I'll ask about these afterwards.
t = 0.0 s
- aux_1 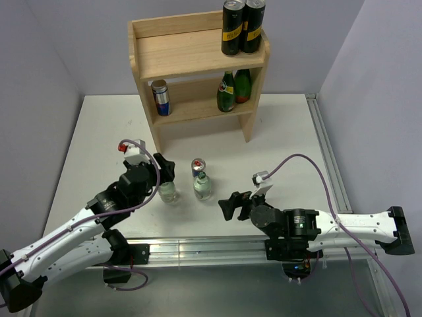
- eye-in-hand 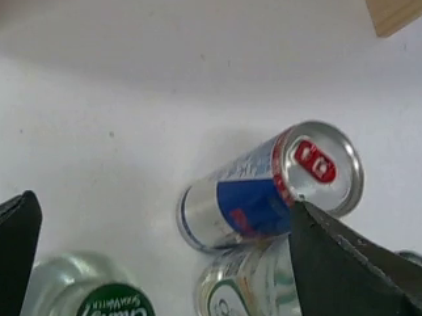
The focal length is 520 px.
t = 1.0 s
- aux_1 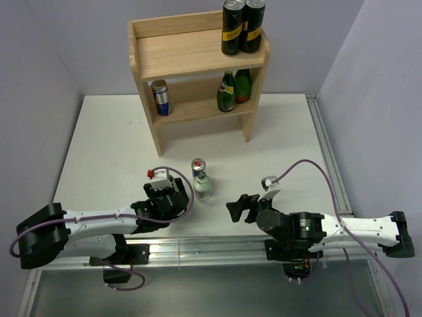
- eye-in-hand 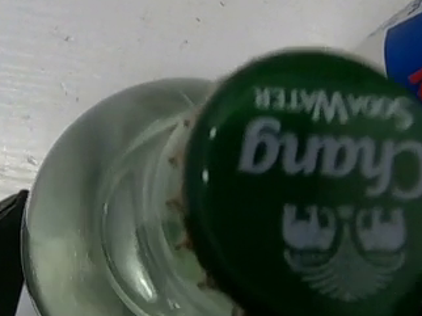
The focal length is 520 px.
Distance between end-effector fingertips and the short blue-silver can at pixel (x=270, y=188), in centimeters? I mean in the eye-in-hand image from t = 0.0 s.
Approximately 11.9 cm.
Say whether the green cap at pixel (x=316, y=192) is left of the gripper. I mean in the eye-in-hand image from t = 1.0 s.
Nope.
